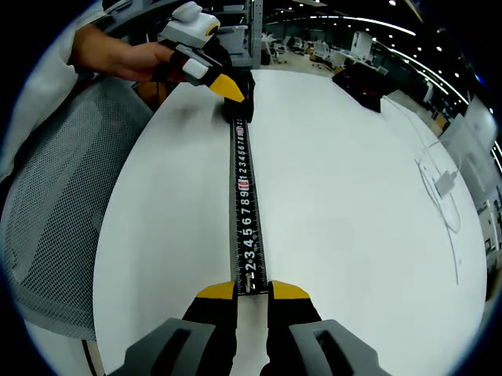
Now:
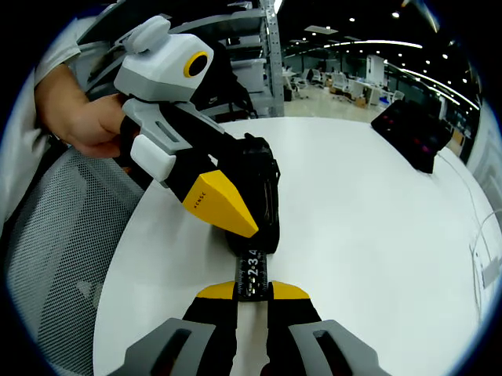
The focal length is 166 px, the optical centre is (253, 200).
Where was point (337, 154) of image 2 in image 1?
[297, 90]
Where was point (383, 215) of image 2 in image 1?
[326, 118]
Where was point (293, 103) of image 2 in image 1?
[271, 66]
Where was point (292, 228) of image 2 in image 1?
[263, 116]
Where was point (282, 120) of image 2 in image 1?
[257, 71]
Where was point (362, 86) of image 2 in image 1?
[345, 57]
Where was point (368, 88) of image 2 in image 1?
[350, 59]
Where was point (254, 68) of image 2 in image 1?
[235, 33]
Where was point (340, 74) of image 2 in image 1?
[322, 44]
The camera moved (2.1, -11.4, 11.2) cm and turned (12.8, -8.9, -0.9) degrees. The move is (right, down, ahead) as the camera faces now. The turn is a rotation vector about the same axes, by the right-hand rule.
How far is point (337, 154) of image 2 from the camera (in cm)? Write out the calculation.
Match in image 1: (297, 90)
Lens distortion: too large to triangulate
Depth by eye ~ 25.8 cm
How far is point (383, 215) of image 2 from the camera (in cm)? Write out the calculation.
Match in image 1: (326, 118)
Lens distortion: too large to triangulate
Depth by eye ~ 16.2 cm
